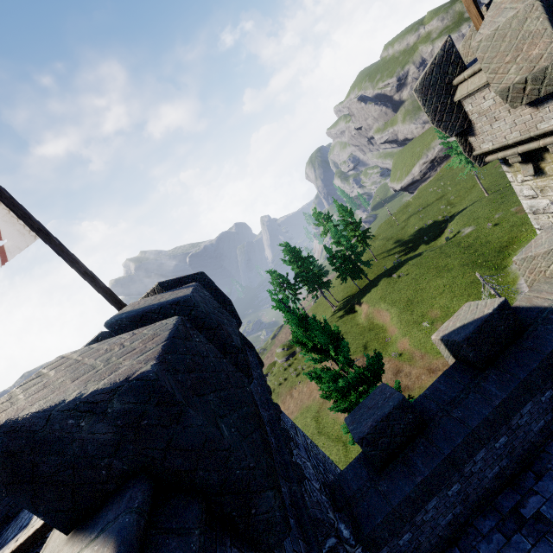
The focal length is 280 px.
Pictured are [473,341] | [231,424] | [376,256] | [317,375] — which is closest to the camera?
[231,424]

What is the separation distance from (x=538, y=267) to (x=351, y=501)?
6.93 m

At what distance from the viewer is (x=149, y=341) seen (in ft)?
8.03

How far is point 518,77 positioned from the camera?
586 centimetres

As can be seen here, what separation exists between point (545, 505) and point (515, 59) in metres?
8.70

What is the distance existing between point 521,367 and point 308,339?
7274mm

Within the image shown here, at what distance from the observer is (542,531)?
4875 millimetres

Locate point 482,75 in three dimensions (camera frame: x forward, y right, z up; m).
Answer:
(6.84, 5.10, 4.97)

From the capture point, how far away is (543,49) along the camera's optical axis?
5281mm

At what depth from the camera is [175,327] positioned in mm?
2711

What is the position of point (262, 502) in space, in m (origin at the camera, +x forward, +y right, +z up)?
(2.13, -0.11, -1.74)

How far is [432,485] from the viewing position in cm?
524

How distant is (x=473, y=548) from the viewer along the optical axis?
5.27m

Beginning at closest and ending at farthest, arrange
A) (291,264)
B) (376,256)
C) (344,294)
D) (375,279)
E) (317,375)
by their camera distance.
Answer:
(317,375) → (375,279) → (291,264) → (344,294) → (376,256)

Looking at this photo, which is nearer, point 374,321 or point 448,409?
point 448,409

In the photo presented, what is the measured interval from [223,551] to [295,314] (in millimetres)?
9927

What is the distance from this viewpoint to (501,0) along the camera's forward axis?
5.80 metres

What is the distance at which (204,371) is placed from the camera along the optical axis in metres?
2.47

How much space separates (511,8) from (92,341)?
37.5 ft

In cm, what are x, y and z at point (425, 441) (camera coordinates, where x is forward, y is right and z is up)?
(564, 304, -336)

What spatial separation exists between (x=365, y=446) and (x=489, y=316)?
3.71m

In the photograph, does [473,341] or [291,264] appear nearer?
[473,341]

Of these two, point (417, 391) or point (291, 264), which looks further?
point (291, 264)
